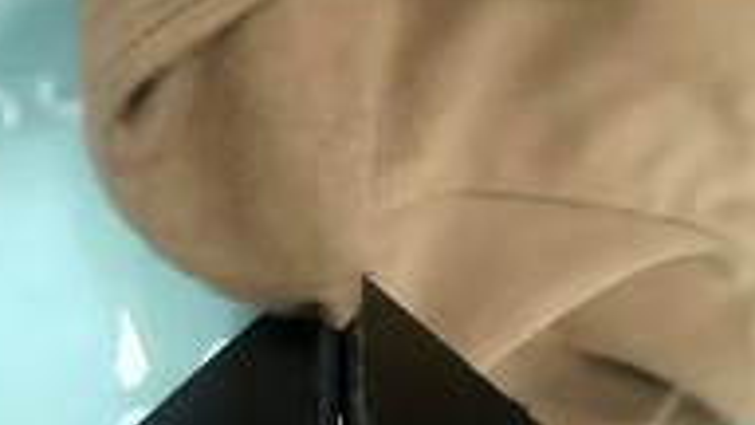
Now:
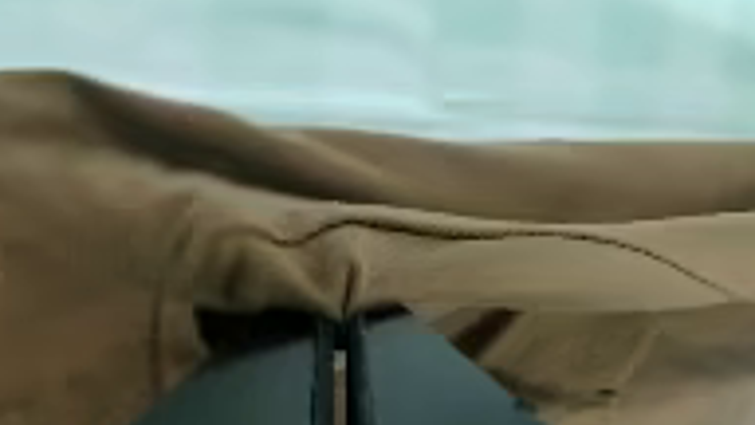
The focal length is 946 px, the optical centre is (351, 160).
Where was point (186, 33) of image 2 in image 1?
out of view
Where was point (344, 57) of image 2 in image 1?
out of view
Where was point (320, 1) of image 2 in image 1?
out of view
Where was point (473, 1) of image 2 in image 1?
out of view
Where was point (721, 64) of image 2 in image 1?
out of view
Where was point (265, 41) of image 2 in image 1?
out of view
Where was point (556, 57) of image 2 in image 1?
out of view
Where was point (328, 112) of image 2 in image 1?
out of view
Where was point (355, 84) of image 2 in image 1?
out of view
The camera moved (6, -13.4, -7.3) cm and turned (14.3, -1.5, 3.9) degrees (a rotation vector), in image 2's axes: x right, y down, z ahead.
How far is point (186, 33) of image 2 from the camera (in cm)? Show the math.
Same point in image 1: out of view, so can't triangulate
Estimated depth: about 25.2 cm
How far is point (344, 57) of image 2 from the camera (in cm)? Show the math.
Same point in image 1: out of view, so can't triangulate
Estimated depth: about 28.1 cm
